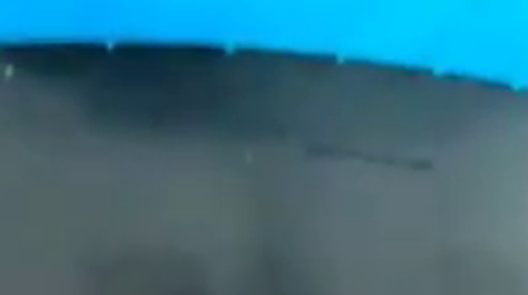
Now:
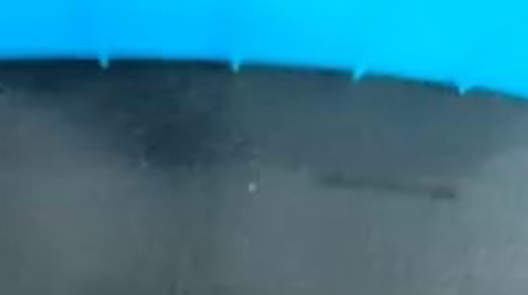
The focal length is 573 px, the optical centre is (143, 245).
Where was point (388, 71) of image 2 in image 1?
[368, 56]
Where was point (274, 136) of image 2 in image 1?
[268, 115]
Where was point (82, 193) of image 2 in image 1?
[94, 166]
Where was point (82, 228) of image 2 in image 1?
[95, 197]
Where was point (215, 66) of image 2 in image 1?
[211, 51]
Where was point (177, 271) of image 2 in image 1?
[183, 236]
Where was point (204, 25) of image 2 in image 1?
[204, 14]
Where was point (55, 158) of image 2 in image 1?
[68, 134]
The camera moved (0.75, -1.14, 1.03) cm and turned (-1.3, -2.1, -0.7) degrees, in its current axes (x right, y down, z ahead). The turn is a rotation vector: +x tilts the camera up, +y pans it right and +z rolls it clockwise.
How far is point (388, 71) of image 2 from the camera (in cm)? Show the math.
Same point in image 1: (368, 56)
Lens distortion: too large to triangulate
Estimated depth ≈ 14.2 cm
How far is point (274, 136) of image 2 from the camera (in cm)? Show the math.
Same point in image 1: (268, 115)
Lens distortion: small
Without the rotation = (268, 115) rotated by (1.3, 2.1, 0.7) degrees = (293, 102)
Parallax in y = 102 - 136 = -34 px
Pixels from centre = 102 - 245 = -143 px
Depth = (focal length * move down - pixels from centre * move ahead) / parallax = (573 * (-1.14) - (-143) * 1.03) / (-34) = (-653.22 - (-147.29)) / (-34) = -505.93 / (-34) = 14.9 cm
